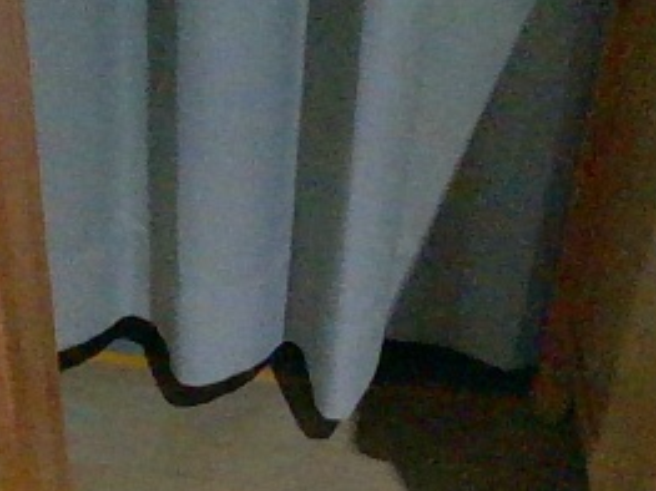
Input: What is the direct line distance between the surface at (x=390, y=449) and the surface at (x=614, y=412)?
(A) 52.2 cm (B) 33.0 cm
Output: B
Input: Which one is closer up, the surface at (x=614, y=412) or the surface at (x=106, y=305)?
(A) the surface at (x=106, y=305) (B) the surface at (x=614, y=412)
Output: B
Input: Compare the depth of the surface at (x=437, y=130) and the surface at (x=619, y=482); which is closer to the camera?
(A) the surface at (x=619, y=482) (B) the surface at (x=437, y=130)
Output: A
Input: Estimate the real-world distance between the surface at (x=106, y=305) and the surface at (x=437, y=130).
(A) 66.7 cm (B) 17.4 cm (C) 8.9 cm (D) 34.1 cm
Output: D
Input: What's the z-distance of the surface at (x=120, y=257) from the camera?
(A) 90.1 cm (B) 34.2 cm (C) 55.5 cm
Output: A
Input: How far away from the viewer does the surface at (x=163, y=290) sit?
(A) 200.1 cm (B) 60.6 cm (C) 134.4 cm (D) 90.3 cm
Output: D
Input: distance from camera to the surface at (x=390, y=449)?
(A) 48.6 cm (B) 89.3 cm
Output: B
